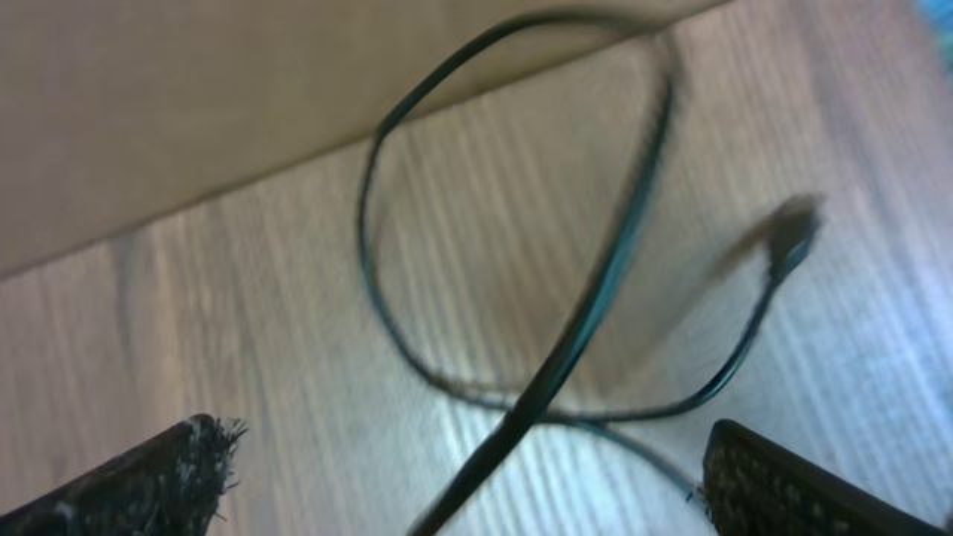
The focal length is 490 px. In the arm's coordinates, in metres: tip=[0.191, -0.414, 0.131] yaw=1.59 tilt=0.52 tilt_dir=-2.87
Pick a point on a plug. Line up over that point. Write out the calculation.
Plug: pixel (795, 224)
Going straight down, the gripper lands at: (513, 361)
Gap right in the picture ≈ 0.126 m
Gap up in the picture ≈ 0.065 m
Picture right, in the arm's axes = (cos(yaw), sin(yaw)) = (cos(1.59), sin(1.59)) = (-0.019, 1.000)
Picture up, in the arm's axes = (-sin(yaw), cos(yaw)) = (-1.000, -0.019)
Move = gap right × picture right + gap up × picture up = 0.126 × (-0.019, 1.000) + 0.065 × (-1.000, -0.019) = (-0.067, 0.125) m
New position = tip + move = (0.191, -0.414) + (-0.067, 0.125) = (0.124, -0.289) m
Distance to move = √((-0.067)² + 0.125²) = 0.142 m
Lined up before the move (within 0.02 m)? 0.142 ≥ 0.02, so no
